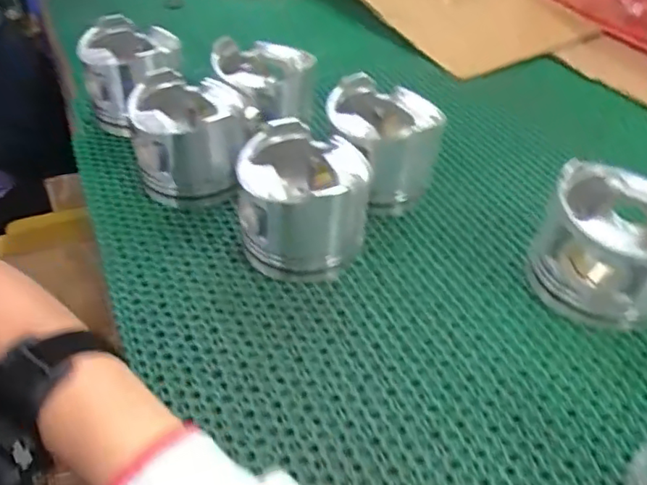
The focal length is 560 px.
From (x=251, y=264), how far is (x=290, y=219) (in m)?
0.077

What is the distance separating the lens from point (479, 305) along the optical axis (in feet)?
1.618

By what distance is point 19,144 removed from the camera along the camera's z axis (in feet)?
2.653

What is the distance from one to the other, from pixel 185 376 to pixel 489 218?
343 mm

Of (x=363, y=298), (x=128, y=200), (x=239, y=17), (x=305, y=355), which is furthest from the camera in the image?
(x=239, y=17)

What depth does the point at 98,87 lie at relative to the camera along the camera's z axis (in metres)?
0.589

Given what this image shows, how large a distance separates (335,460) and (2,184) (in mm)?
699

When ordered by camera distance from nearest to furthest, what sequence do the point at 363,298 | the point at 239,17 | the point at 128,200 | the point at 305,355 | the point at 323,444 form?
the point at 323,444, the point at 305,355, the point at 363,298, the point at 128,200, the point at 239,17

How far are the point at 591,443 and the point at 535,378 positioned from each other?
5.6 centimetres

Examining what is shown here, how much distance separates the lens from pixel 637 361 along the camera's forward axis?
461 mm

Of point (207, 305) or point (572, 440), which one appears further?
point (207, 305)

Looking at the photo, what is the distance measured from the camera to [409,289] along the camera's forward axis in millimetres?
498

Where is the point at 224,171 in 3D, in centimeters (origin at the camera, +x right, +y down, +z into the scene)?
(-9.6, -6.9, 53.6)

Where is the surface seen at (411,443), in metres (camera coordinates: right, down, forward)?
(0.061, 0.138, 0.392)

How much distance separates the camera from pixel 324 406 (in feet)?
1.335

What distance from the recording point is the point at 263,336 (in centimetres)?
44.9

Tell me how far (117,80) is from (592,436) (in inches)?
21.10

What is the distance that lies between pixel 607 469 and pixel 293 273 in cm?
26.8

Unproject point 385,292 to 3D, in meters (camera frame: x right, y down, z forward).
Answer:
(0.054, 0.043, 0.494)

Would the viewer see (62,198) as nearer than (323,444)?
No

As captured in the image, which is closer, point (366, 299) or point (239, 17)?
point (366, 299)

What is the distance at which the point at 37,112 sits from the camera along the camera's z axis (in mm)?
805

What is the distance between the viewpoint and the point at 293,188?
0.526m
